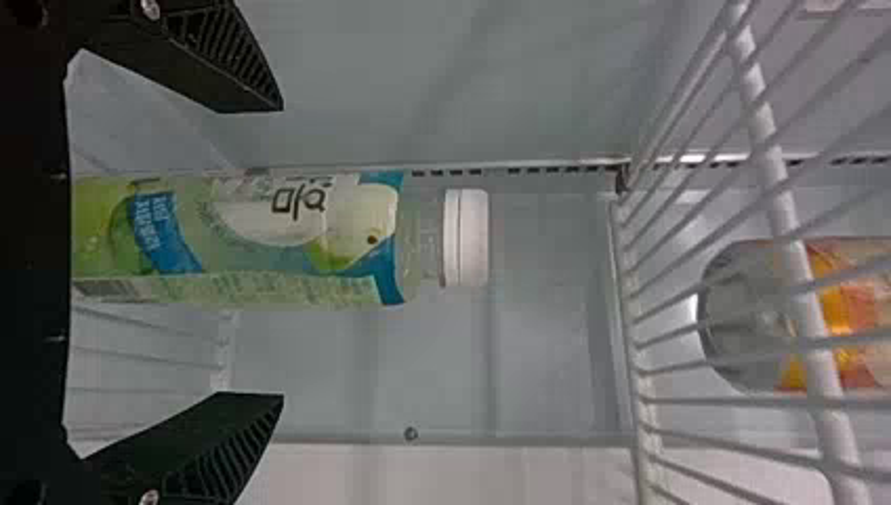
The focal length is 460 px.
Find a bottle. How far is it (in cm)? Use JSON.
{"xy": [322, 240], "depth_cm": 16.5}
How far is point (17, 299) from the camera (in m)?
0.072
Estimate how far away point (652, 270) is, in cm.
32.4
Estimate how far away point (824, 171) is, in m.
0.325
